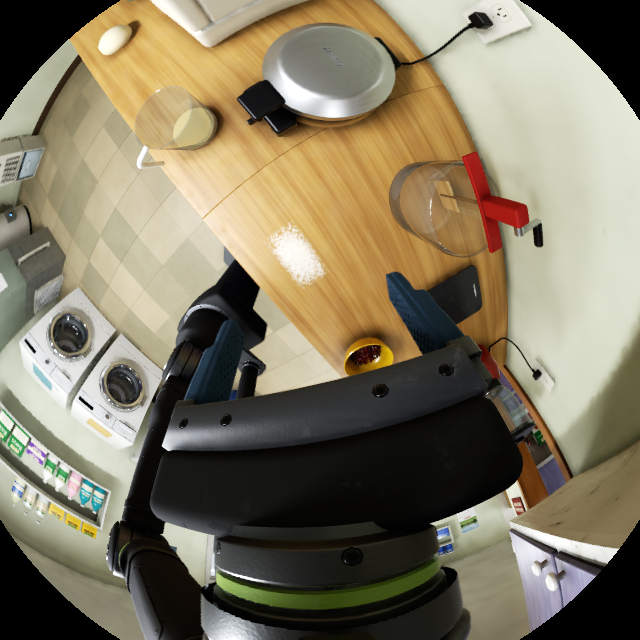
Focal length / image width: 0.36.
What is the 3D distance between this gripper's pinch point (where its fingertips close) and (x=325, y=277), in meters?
0.373

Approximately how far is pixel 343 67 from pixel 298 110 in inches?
4.11

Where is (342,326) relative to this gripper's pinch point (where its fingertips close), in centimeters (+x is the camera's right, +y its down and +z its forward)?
(6.6, 2.5, 44.4)

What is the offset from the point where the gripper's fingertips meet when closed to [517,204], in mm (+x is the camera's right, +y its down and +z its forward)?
(273, -148, 41)

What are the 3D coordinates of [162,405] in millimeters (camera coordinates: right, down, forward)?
(-284, 154, 321)

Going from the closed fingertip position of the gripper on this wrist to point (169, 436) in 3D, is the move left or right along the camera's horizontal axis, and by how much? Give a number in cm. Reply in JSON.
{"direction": "left", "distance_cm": 5.0}

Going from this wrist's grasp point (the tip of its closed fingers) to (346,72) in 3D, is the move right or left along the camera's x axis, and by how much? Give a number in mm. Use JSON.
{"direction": "right", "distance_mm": 46}

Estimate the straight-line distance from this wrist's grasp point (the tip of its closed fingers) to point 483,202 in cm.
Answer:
32.2

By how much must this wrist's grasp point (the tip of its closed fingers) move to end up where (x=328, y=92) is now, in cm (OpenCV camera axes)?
(1.9, -32.6, 6.0)

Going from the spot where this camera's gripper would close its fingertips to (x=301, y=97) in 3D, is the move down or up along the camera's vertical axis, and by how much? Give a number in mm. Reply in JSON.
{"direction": "up", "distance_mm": 324}

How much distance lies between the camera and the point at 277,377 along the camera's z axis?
1.970 metres

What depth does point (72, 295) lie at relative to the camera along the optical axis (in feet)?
3.774

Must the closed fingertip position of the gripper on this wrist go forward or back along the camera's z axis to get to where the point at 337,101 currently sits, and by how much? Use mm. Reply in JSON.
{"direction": "forward", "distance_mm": 73}

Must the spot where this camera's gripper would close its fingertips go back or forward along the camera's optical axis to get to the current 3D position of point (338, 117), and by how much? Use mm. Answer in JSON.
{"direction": "forward", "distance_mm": 102}

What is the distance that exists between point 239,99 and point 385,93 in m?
0.232

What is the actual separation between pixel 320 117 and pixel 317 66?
9.3 cm

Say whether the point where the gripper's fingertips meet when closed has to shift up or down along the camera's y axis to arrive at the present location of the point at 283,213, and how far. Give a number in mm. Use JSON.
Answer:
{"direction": "up", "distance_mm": 210}

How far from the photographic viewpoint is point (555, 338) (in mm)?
382

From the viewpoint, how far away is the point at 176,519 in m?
0.038

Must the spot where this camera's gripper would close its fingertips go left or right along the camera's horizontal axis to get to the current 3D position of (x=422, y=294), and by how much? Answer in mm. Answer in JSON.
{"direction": "right", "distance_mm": 61}
